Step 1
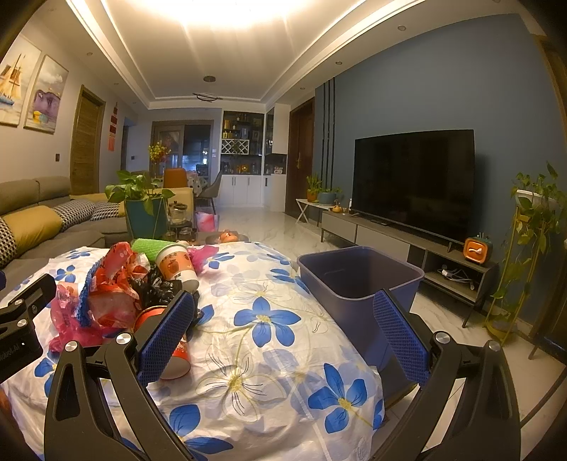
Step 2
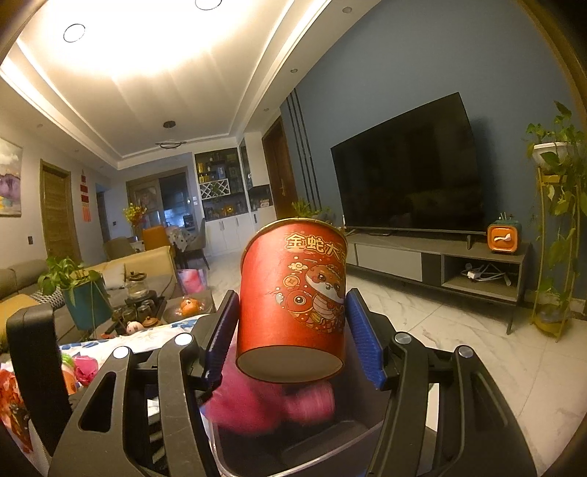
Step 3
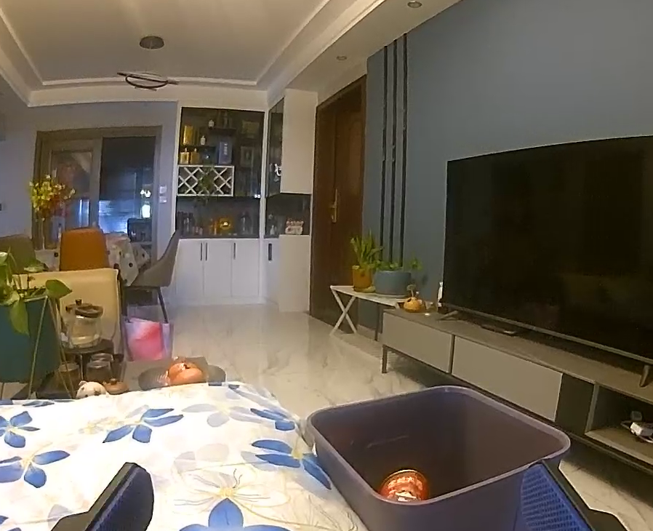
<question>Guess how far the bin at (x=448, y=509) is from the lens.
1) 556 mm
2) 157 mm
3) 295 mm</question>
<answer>3) 295 mm</answer>
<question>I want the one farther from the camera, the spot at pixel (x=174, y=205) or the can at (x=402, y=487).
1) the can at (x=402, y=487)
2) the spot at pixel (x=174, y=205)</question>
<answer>2) the spot at pixel (x=174, y=205)</answer>
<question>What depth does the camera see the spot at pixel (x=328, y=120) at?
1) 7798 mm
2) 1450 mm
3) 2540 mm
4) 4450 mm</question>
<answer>4) 4450 mm</answer>
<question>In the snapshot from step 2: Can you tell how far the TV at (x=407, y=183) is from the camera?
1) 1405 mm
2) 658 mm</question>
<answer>1) 1405 mm</answer>
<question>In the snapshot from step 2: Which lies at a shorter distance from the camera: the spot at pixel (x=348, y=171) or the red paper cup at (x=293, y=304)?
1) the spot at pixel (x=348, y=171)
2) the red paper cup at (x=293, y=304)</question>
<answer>2) the red paper cup at (x=293, y=304)</answer>
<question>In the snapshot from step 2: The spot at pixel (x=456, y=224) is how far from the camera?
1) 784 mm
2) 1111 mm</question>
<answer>2) 1111 mm</answer>
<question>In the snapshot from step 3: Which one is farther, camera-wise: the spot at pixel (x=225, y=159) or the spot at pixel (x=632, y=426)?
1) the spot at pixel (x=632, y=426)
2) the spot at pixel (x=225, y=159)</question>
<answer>2) the spot at pixel (x=225, y=159)</answer>
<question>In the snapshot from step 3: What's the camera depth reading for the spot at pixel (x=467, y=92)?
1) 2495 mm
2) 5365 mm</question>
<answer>1) 2495 mm</answer>
